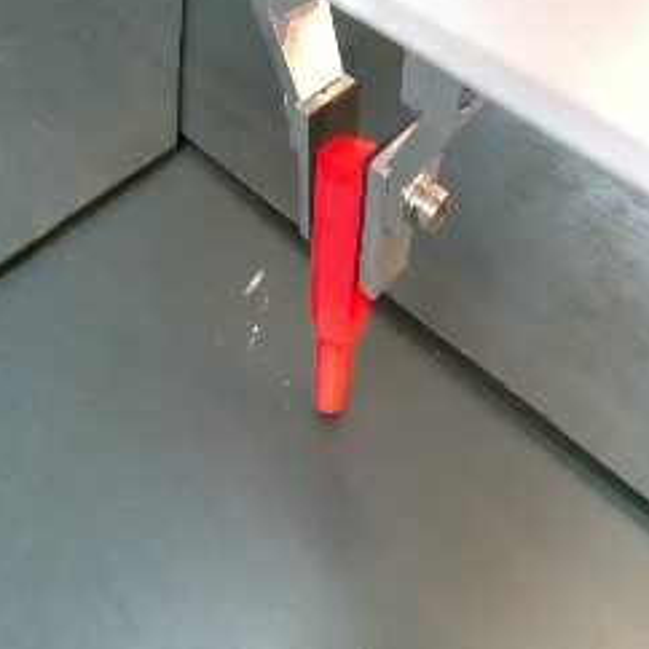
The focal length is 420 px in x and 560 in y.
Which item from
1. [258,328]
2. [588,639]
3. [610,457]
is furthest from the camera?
[258,328]

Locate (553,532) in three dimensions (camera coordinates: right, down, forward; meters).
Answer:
(0.099, 0.067, 0.179)

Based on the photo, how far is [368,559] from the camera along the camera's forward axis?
17.2 cm

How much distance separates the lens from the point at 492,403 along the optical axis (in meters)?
0.210

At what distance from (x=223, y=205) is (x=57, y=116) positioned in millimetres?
110

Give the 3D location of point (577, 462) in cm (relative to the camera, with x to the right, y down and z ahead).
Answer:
(11.9, 4.9, 19.5)

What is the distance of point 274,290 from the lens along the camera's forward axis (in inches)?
9.69

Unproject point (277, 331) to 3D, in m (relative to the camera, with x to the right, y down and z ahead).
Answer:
(-0.026, 0.003, 0.231)

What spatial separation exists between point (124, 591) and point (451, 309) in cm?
17.6

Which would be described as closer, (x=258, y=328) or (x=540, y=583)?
(x=540, y=583)

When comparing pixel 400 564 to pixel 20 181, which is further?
pixel 20 181

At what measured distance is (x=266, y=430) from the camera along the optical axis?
20.1 cm

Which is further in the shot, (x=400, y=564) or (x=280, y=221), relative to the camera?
(x=280, y=221)

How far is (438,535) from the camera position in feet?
0.583

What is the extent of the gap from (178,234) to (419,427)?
17.5cm

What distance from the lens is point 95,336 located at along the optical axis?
22.7 centimetres

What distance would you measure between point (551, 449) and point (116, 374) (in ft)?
0.713

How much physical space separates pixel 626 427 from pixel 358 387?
0.392 feet

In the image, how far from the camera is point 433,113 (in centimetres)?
9.9

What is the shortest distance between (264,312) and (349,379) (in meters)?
0.058

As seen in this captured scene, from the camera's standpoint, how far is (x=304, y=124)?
0.127m

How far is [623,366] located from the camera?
0.597ft

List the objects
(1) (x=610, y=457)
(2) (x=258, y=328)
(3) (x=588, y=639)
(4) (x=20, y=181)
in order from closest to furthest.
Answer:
(3) (x=588, y=639)
(1) (x=610, y=457)
(2) (x=258, y=328)
(4) (x=20, y=181)
